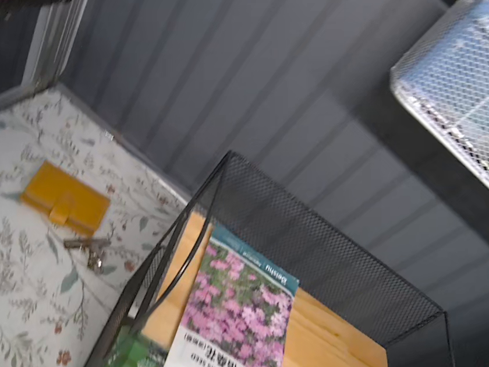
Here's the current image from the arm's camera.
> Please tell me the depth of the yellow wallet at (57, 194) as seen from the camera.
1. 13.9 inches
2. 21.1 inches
2.
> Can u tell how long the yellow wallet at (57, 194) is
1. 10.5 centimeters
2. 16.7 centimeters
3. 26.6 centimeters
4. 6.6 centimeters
1.
